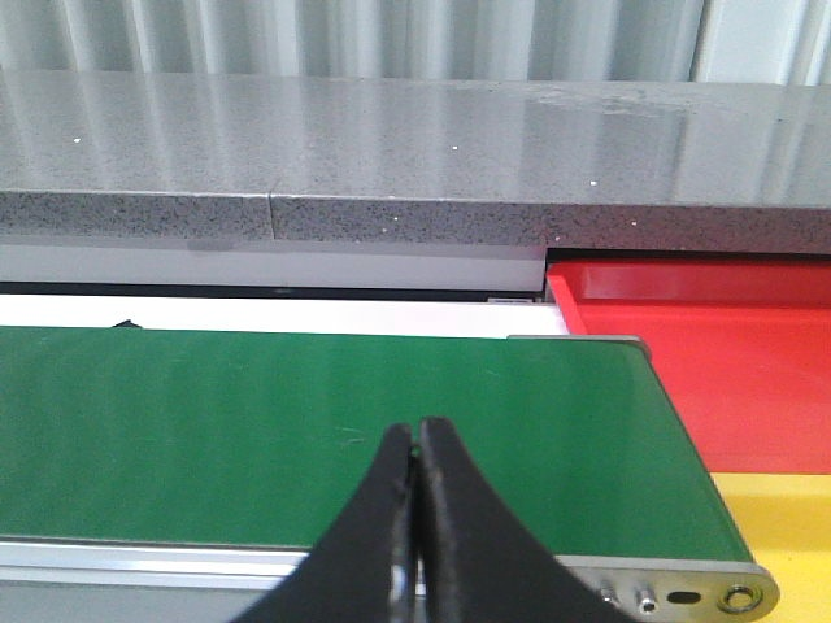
To tow the red tray @ column 708, row 352 further from the centre of the photo, which side of it should the rope be tied to, right or left?
Answer:
right
Would shoving the yellow tray @ column 786, row 526 rightward bring it closer to the middle of the picture?
Answer:
no
Which side, left or right, should the arm veer to avoid clipping the yellow tray @ column 786, row 526?
Answer:
left
